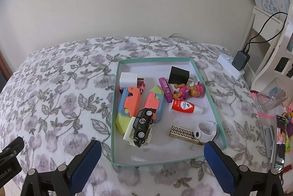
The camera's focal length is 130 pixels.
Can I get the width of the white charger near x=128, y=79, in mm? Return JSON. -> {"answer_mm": 42}
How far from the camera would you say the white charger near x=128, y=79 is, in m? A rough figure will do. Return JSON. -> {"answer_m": 0.29}
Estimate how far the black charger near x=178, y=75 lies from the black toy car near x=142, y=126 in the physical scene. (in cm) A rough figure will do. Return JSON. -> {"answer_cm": 17}
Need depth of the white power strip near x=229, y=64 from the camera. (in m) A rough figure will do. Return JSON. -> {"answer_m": 0.38}
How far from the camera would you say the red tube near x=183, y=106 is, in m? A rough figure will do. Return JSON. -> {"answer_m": 0.28}
